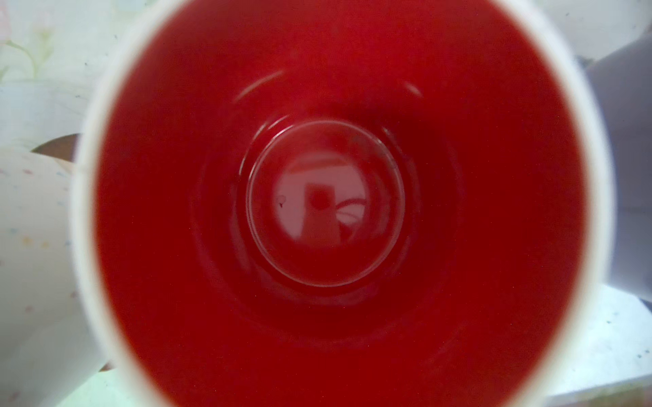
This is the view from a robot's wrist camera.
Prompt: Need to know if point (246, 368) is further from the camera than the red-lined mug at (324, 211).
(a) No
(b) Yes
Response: a

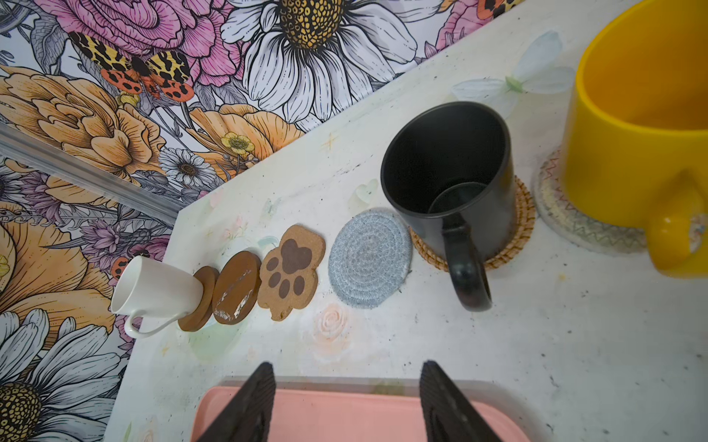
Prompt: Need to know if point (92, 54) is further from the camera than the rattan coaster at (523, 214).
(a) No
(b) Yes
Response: b

